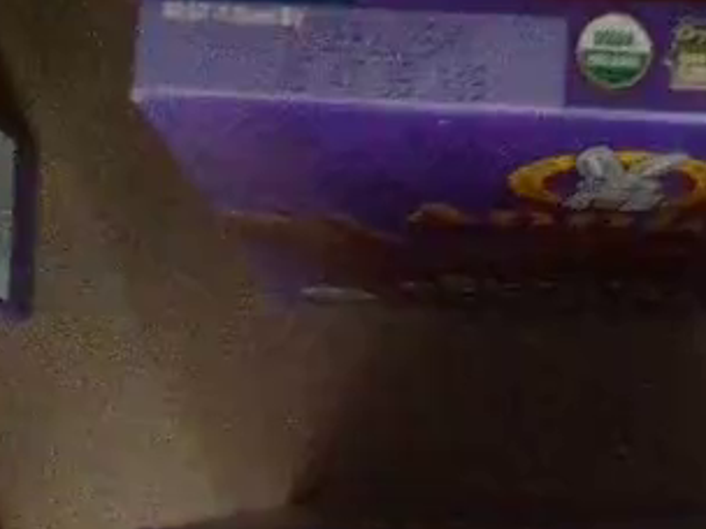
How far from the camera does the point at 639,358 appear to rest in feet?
1.241

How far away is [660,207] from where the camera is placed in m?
0.229

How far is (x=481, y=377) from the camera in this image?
1.247 feet

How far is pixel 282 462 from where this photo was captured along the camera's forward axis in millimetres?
379

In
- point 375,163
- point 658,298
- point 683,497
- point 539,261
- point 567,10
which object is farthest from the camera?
point 683,497

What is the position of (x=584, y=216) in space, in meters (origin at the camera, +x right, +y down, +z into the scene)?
(0.039, -0.008, 0.238)

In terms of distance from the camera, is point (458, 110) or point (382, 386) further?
point (382, 386)

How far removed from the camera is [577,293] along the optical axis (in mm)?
331

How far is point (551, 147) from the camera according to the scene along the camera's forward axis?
19.9cm

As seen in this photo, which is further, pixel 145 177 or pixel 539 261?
pixel 145 177

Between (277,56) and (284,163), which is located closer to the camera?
(277,56)

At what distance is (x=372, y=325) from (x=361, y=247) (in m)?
0.104

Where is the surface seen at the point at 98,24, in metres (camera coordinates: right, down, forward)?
(-0.069, -0.065, 0.401)

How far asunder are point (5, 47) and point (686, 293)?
0.654ft

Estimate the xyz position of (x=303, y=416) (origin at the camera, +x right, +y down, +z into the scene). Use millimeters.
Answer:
(-14, 41, 381)

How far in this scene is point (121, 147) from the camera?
39.5 centimetres

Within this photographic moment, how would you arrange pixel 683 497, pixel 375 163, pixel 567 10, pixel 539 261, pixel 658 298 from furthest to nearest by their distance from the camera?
pixel 683 497 → pixel 658 298 → pixel 539 261 → pixel 375 163 → pixel 567 10

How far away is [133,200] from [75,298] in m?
0.031

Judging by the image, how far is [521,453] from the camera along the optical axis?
0.376 metres

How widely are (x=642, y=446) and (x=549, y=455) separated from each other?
0.026 m

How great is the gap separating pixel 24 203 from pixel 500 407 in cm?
13.8

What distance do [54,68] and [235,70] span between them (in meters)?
0.224

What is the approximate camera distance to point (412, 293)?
1.145ft
